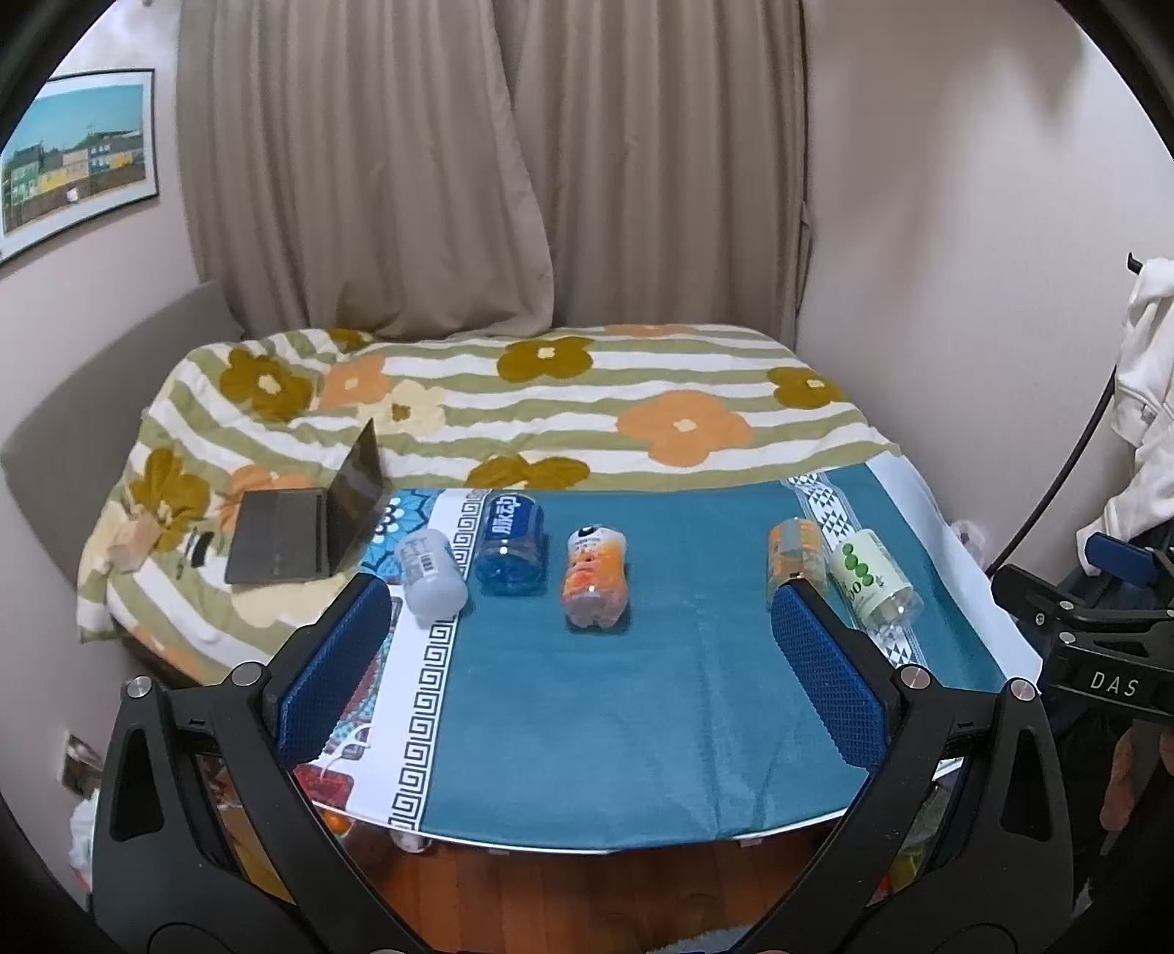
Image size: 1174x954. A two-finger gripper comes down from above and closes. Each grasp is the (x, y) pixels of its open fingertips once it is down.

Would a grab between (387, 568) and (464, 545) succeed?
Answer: Yes

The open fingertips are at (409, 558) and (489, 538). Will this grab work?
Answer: No

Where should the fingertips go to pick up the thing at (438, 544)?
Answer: [[395, 589], [469, 565]]

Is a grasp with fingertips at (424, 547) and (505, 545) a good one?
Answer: No

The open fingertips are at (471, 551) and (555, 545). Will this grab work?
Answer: Yes

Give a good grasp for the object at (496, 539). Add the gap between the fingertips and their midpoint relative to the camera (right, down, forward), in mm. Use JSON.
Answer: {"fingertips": [[469, 547], [558, 540]], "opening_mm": 90, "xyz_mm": [-70, 93, 440]}

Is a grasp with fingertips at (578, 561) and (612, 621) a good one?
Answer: No

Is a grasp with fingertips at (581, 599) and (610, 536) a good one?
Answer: No

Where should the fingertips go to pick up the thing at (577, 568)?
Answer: [[555, 579], [635, 580]]

